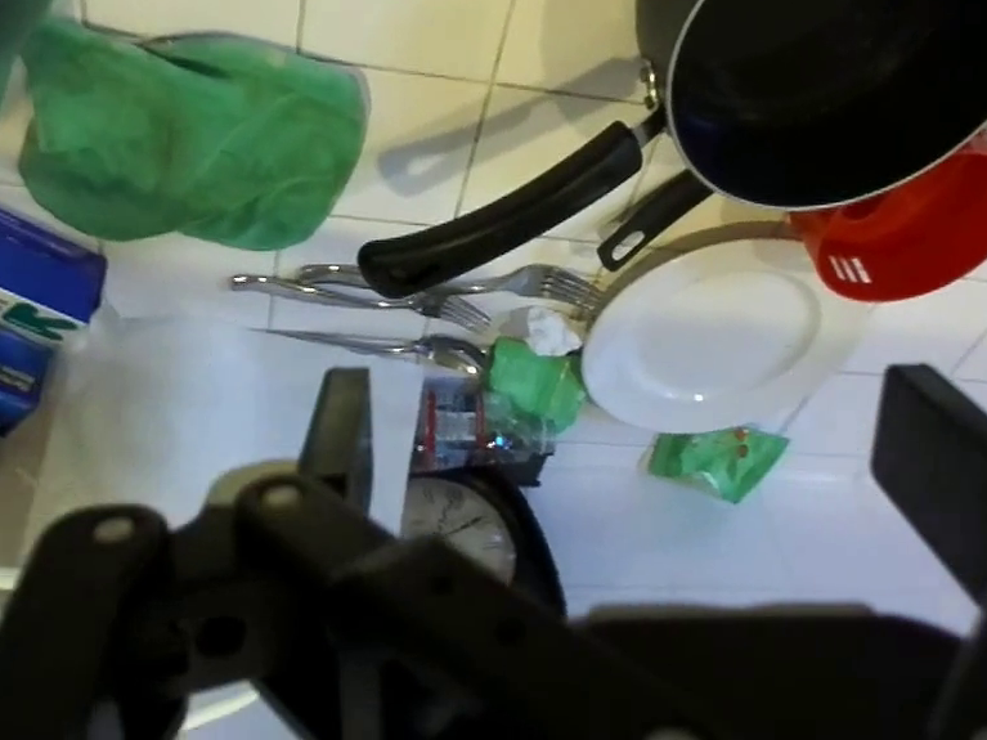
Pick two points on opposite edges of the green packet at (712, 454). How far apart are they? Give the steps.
True span: about 9.3 cm
Endpoints: (657, 436), (767, 473)
Span in the image = sqrt((767 - 657)^2 + (473 - 436)^2) = 116 px
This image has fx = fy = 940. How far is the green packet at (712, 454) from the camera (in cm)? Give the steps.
Distance from the camera = focal length * true span / span in the image = 940 * 9.3 / 116 = 75.4 cm
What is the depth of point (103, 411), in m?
0.624
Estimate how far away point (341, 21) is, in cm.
51.3
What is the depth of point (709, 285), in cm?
65.6
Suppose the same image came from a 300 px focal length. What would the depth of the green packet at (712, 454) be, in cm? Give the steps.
Distance from the camera = focal length * true span / span in the image = 300 * 9.3 / 116 = 24.1 cm
